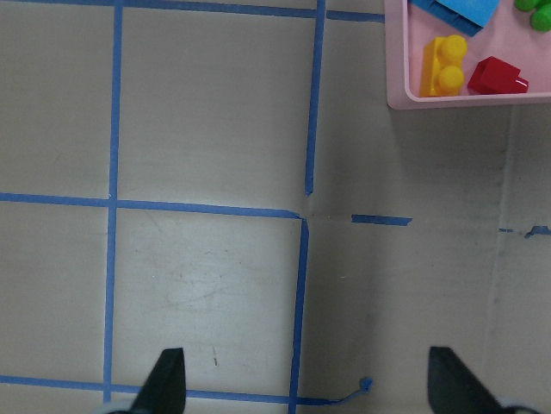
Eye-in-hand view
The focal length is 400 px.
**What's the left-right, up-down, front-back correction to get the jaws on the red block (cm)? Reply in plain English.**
Should be 22.7 centimetres right, 17.1 centimetres up and 30.7 centimetres forward.

